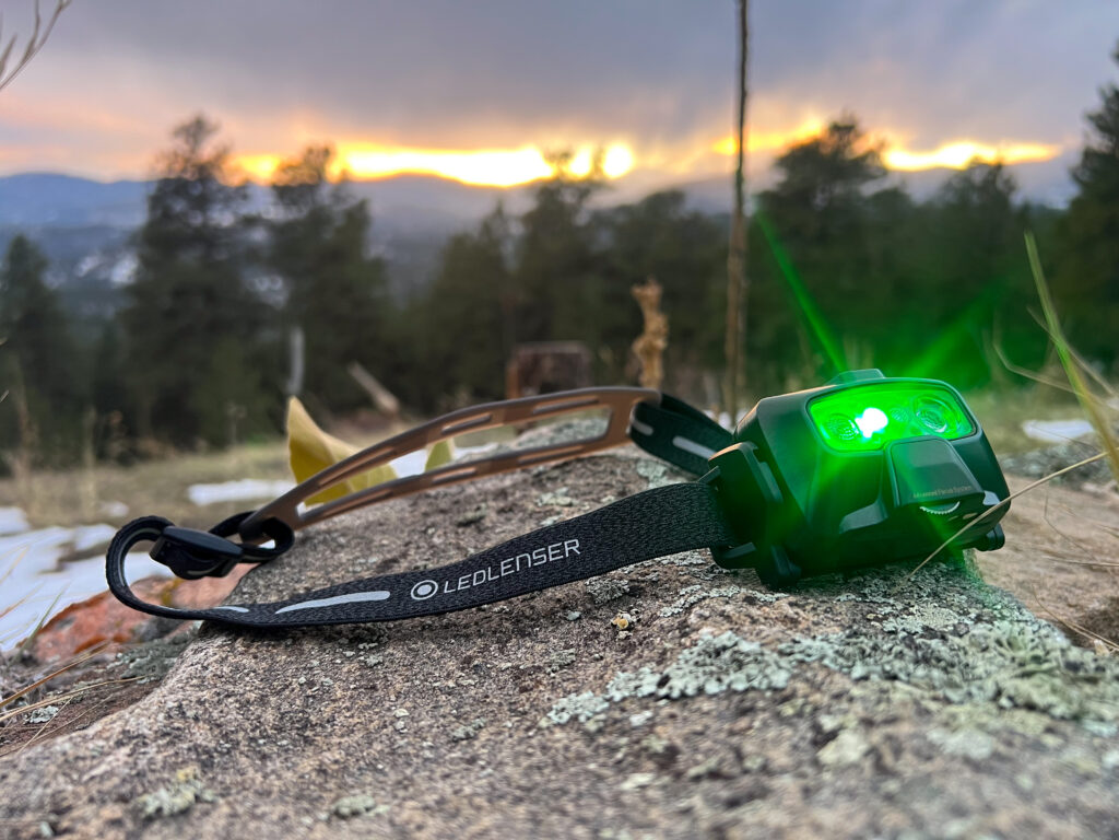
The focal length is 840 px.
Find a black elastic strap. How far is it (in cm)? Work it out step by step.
Pixel: (478, 572)
Opposite edges: (115, 595), (729, 527)
Span in the image = sqrt((729 - 115)^2 + (595 - 527)^2) = 618 px
Actual span ≈ 15.8 cm
Depth = focal length * actual span / span in the image = 840 * 15.8 / 618 = 21.5 cm
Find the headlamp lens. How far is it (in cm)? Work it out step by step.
Pixel: (888, 415)
Opposite edges: (812, 419), (967, 412)
Span in the image = sqrt((967 - 812)^2 + (419 - 412)^2) = 155 px
Actual span ≈ 3.7 cm
Depth = focal length * actual span / span in the image = 840 * 3.7 / 155 = 20.1 cm
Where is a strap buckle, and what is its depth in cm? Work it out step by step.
Pixel: (196, 552)
Opposite edges: (151, 547), (240, 560)
Span in the image = sqrt((240 - 151)^2 + (560 - 547)^2) = 90 px
Actual span ≈ 2.8 cm
Depth = focal length * actual span / span in the image = 840 * 2.8 / 90 = 26.1 cm
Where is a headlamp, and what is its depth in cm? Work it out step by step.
Pixel: (738, 504)
Opposite edges: (106, 564), (992, 457)
Span in the image = sqrt((992 - 106)^2 + (564 - 457)^2) = 892 px
Actual span ≈ 22.0 cm
Depth = focal length * actual span / span in the image = 840 * 22.0 / 892 = 20.7 cm
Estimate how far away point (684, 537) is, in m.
0.208
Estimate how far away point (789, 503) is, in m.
0.194
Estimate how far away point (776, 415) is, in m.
0.200
